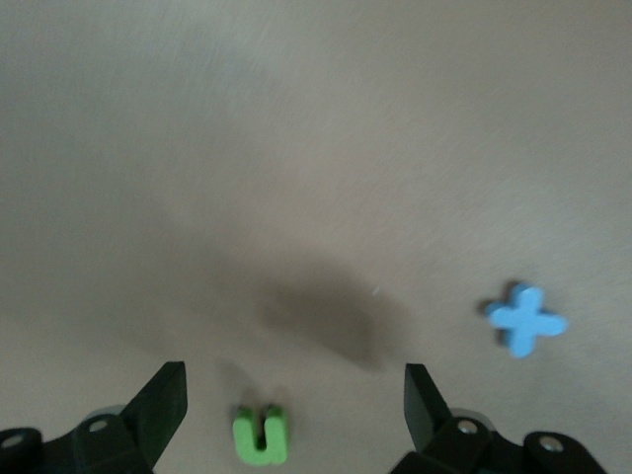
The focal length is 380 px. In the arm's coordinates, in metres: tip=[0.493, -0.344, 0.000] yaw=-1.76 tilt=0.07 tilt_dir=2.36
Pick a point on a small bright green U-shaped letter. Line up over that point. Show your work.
Small bright green U-shaped letter: pixel (258, 449)
Going straight down, the gripper lands at: (296, 377)
Error right in the image ≈ -0.018 m
Error up in the image ≈ -0.033 m
Image right, in the arm's axes = (cos(yaw), sin(yaw)) = (cos(-1.76), sin(-1.76)) = (-0.188, -0.982)
Image up, in the arm's axes = (-sin(yaw), cos(yaw)) = (0.982, -0.188)
Move = error right · image right + error up · image up = -0.018 · (-0.188, -0.982) + (-0.033) · (0.982, -0.188) = (-0.029, 0.024) m
Target = tip + move = (0.493, -0.344) + (-0.029, 0.024) = (0.464, -0.320) m
Distance to move = √((-0.029)² + 0.024²) = 0.038 m
Already lined up (within 0.02 m)? 0.038 ≥ 0.02, so no
